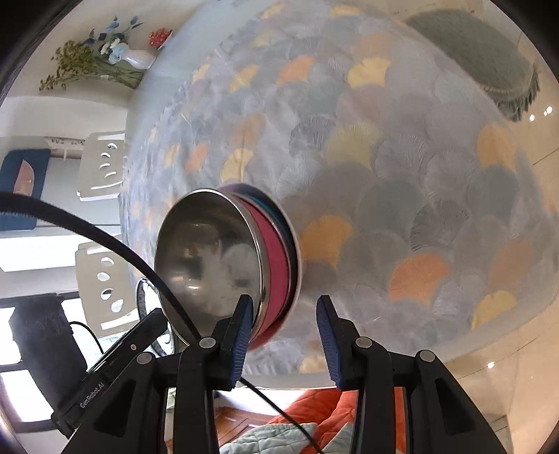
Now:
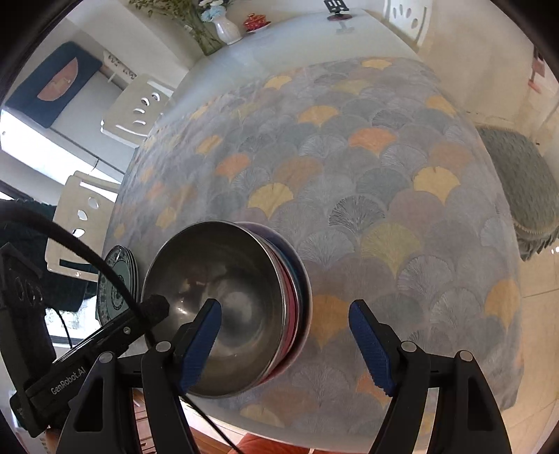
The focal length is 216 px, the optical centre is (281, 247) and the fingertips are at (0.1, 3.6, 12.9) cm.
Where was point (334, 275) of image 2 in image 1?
[315, 196]
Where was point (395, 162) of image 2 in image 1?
[323, 76]
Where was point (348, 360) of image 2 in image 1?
[366, 270]
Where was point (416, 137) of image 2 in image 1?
[333, 47]
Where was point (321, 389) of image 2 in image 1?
[357, 311]
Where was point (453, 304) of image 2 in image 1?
[444, 168]
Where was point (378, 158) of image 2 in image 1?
[306, 81]
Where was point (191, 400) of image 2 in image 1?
[247, 381]
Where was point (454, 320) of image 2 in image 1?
[453, 184]
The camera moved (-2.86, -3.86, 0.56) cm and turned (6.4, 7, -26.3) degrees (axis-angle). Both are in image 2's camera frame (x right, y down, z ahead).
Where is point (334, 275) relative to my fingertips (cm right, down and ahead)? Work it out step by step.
Match in image 1: (315, 196)
Lens distortion: small
Corrected for the turn = (315, 196) rotated by (-6.4, -7, 26.3) degrees = (302, 234)
Shift in y = 234 - 275 = -41 px
Pixels from centre = 234 - 247 = -13 px
Depth = (focal length · move down - pixels from centre · move ahead) / shift = (216 · (-3.86) - (-13) · 0.56) / (-41) = (-833.76 - (-7.28)) / (-41) = -826.48 / (-41) = 20.2 cm
Right of the camera ≈ 5.1 cm
Down from the camera ≈ 2.7 cm
Offset = (right, down, depth) - fingertips = (5.1, 2.7, 20.2) - (0.1, 3.6, 12.9) = (5.0, -0.9, 7.3) cm
Between the fingers? no
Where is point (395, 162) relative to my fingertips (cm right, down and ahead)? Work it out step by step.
Match in image 1: (323, 76)
Lens distortion: too large to triangulate
Depth by eye ≈ 20.2 cm
Right of the camera ≈ 12.7 cm
Down from the camera ≈ -9.5 cm
Offset = (right, down, depth) - fingertips = (12.7, -9.5, 20.2) - (0.1, 3.6, 12.9) = (12.6, -13.1, 7.3) cm
Between the fingers? no
